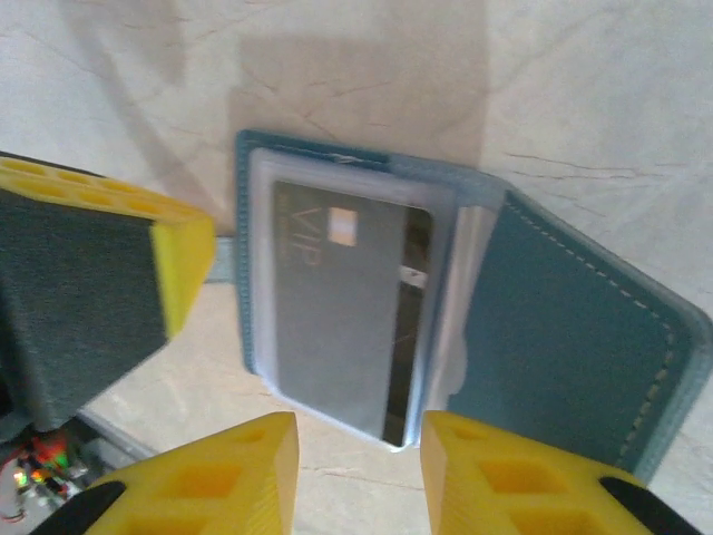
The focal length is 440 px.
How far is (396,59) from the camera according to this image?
12.0 cm

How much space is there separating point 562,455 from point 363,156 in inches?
3.76

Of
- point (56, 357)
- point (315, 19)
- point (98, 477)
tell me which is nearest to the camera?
point (56, 357)

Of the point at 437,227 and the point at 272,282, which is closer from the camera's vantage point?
the point at 437,227

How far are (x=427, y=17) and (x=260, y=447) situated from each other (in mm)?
109

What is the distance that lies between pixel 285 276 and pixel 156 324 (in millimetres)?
47

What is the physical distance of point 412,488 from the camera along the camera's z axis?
0.176 meters

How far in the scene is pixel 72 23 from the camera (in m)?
0.176

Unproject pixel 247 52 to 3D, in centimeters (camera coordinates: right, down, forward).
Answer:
(-3.4, -7.1, 14.2)

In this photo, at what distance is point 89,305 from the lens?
10.1cm

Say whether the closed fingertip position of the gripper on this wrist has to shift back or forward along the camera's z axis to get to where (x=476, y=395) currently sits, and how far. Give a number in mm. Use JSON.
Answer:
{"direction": "forward", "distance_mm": 31}

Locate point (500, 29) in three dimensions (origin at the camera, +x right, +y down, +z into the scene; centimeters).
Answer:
(3.6, -5.8, 10.6)

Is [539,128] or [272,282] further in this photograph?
[272,282]

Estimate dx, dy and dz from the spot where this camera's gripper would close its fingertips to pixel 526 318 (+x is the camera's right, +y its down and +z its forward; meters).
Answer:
(0.041, -0.023, 0.013)

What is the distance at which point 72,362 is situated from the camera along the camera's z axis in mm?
103

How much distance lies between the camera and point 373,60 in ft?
0.405

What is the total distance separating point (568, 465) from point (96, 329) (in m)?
0.103

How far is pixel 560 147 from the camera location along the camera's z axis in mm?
109

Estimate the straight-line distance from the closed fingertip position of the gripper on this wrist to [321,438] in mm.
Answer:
108

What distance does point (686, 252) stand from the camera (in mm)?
103

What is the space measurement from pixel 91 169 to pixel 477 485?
0.703ft

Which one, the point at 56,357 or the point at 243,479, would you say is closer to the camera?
the point at 243,479

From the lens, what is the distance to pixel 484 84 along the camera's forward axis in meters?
0.112

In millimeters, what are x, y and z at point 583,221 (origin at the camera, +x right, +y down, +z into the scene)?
(60, -12, 112)

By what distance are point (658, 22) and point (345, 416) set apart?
14.2 centimetres

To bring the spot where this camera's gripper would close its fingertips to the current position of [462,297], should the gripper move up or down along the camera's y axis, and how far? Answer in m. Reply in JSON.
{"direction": "up", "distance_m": 0.027}

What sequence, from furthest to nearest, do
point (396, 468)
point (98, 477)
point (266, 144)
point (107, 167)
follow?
1. point (98, 477)
2. point (107, 167)
3. point (396, 468)
4. point (266, 144)
